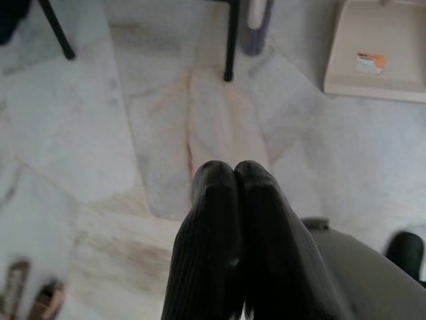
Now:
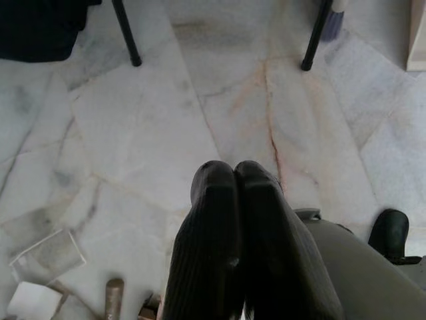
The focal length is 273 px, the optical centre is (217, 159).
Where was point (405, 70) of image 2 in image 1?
[322, 91]
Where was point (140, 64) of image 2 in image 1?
[72, 58]
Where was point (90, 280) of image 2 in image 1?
out of view
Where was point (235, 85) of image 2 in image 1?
[160, 88]
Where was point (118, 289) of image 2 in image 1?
[20, 273]
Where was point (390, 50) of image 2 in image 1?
[311, 71]
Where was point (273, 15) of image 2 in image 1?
[204, 26]
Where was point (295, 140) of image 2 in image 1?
[210, 147]
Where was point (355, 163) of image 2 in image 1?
hidden
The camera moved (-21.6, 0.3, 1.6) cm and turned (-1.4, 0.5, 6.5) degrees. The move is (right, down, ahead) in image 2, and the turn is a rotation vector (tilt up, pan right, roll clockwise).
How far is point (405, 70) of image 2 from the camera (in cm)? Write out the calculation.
Same point in image 1: (322, 91)
Lens distortion: small
With the camera's turn undone = (322, 91) rotated by (1.4, -0.5, -6.5) degrees = (311, 73)
Parallax in x = 311 - 405 = -94 px
Pixels from centre = 311 - 217 = 94 px
Depth = (focal length * move right - pixels from centre * move ahead) / parallax = (273 * (-21.6) - 94 * 1.6) / (-94) = (-5896.8 - 150.4) / (-94) = -6047.2 / (-94) = 64.3 cm
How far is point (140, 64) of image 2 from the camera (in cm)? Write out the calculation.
Same point in image 1: (72, 58)
Lens distortion: small
With the camera's turn undone = (72, 58) rotated by (1.4, -0.5, -6.5) degrees = (57, 67)
Parallax in x = 57 - 140 = -83 px
Pixels from centre = 57 - 217 = -160 px
Depth = (focal length * move right - pixels from centre * move ahead) / parallax = (273 * (-21.6) - (-160) * 1.6) / (-83) = (-5896.8 - (-256)) / (-83) = -5640.8 / (-83) = 68.0 cm
